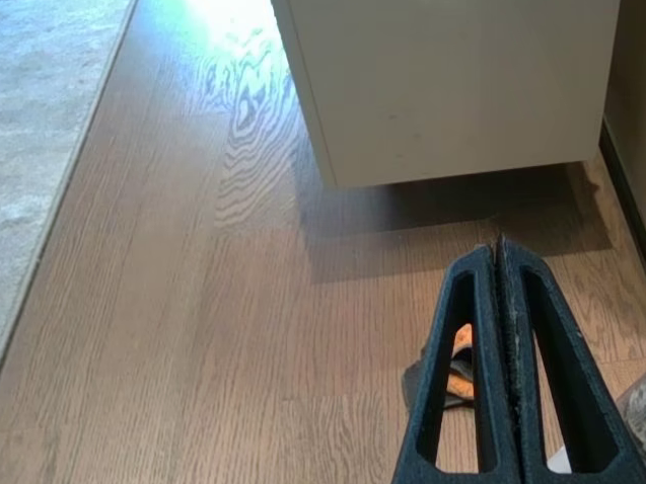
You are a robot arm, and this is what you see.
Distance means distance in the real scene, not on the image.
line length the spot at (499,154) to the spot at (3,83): 108 cm
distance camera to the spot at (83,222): 113 cm
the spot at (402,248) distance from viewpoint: 96 cm
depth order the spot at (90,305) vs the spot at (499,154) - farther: the spot at (90,305)
